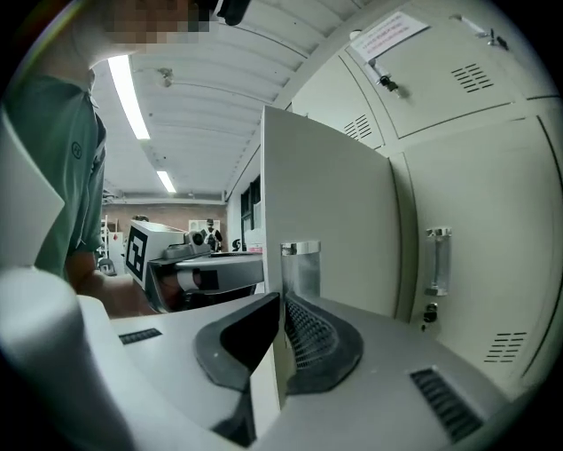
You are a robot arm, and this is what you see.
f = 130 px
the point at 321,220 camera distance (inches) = 4.9
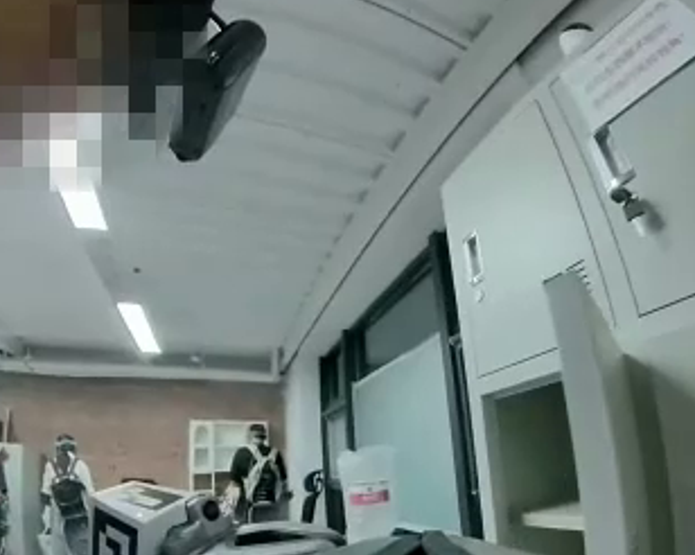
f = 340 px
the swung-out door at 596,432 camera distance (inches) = 4.7
